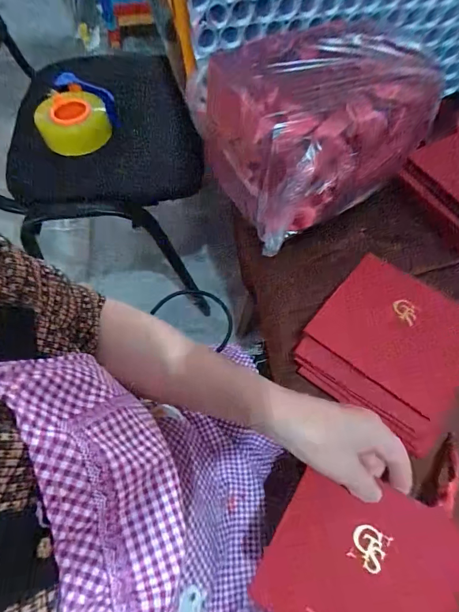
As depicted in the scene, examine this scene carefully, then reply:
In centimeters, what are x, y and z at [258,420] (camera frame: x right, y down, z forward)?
(2.3, 9.0, 27.0)

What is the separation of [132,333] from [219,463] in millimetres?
189

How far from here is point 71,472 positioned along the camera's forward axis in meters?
0.185

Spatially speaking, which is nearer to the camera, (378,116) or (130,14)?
(378,116)

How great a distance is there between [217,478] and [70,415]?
227mm

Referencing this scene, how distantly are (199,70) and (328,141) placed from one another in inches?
9.63

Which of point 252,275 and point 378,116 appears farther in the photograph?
point 252,275

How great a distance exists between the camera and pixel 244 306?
85.2cm

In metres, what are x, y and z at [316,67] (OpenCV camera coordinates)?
(0.097, -0.265, 0.381)

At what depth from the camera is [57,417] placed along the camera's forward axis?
199 mm

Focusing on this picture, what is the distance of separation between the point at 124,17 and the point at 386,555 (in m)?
1.780

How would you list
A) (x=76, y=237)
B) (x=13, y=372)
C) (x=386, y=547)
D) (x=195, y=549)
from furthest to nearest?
1. (x=76, y=237)
2. (x=195, y=549)
3. (x=386, y=547)
4. (x=13, y=372)

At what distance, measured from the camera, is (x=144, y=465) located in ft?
0.707

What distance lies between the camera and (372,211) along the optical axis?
60.2 cm

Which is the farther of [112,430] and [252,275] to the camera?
[252,275]

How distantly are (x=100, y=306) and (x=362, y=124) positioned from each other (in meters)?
0.322

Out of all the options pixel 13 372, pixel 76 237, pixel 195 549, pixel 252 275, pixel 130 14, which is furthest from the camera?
pixel 130 14

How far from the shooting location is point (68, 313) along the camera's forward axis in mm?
274

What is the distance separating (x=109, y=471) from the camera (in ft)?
0.655

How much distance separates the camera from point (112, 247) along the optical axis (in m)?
1.194

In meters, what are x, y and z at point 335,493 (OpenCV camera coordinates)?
(0.094, 0.165, 0.303)

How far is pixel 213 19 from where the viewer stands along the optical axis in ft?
1.374

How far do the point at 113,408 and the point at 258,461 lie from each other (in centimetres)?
23.6
